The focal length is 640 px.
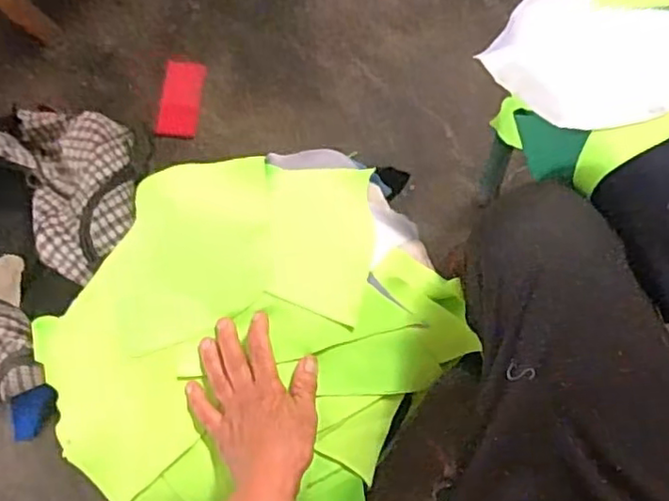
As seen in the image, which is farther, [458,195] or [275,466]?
[458,195]

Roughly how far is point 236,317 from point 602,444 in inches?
12.96

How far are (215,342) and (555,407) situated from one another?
0.991ft

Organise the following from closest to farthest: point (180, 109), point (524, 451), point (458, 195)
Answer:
point (524, 451) < point (458, 195) < point (180, 109)

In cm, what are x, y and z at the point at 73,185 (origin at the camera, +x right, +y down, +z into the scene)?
(-38.5, -8.8, 100.5)

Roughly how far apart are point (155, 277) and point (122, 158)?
17.31 inches

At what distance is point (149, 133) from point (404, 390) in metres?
0.688

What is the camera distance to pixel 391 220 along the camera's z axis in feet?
2.115

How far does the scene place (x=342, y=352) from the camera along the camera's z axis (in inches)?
21.85

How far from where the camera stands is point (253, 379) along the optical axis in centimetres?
54.6

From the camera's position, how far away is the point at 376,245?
0.585 m

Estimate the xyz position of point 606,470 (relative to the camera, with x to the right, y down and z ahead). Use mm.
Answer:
(184, 149, 402)

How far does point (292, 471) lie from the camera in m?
0.474

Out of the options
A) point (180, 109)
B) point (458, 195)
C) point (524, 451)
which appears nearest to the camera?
point (524, 451)

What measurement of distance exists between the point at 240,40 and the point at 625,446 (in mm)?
915

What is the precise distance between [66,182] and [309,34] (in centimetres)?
44.4

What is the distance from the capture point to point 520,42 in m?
0.491

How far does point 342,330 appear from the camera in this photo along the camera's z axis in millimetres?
557

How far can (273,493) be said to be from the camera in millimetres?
458

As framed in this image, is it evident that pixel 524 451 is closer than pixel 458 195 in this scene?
Yes

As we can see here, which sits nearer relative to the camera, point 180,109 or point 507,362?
point 507,362

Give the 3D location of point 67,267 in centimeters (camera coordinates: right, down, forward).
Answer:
(-37.2, 3.2, 93.4)

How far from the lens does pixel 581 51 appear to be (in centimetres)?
47.5
